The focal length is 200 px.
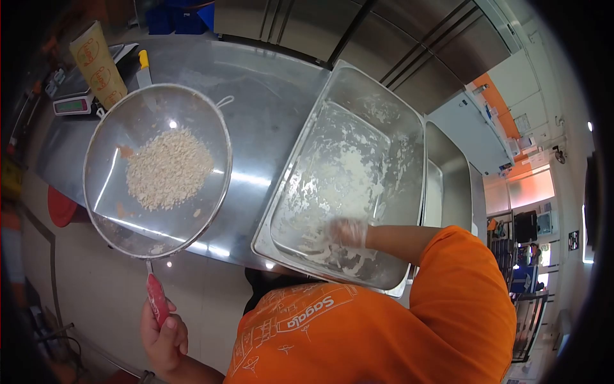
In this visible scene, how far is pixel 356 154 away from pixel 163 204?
50.7 cm

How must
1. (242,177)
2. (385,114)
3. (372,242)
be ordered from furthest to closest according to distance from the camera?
(385,114) → (242,177) → (372,242)

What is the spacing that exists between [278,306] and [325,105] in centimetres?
54.9

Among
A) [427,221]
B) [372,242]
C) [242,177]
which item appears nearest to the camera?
[372,242]

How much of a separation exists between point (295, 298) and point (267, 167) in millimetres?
304

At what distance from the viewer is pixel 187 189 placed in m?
0.234

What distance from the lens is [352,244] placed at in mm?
397

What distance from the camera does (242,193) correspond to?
17.74 inches

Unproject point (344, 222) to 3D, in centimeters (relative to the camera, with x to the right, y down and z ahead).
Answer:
(9.5, 4.6, 41.1)

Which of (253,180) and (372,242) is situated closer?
(372,242)

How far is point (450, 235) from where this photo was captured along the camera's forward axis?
0.238 metres

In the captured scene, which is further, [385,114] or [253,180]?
[385,114]

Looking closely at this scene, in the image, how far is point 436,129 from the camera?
0.584 meters

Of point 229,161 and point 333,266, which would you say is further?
point 333,266

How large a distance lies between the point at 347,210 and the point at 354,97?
0.348 metres

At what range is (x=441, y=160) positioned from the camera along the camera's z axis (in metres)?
0.625

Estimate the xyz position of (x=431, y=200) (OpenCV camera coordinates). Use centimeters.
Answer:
(53.6, -0.1, 67.2)

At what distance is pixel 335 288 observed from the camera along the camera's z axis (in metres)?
0.261

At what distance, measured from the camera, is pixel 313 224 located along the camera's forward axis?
472mm

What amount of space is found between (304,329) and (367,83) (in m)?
0.598

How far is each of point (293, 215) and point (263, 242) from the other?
0.610ft

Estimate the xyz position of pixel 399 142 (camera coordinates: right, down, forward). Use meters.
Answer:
(0.324, -0.189, 0.559)

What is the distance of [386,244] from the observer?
14.18 inches
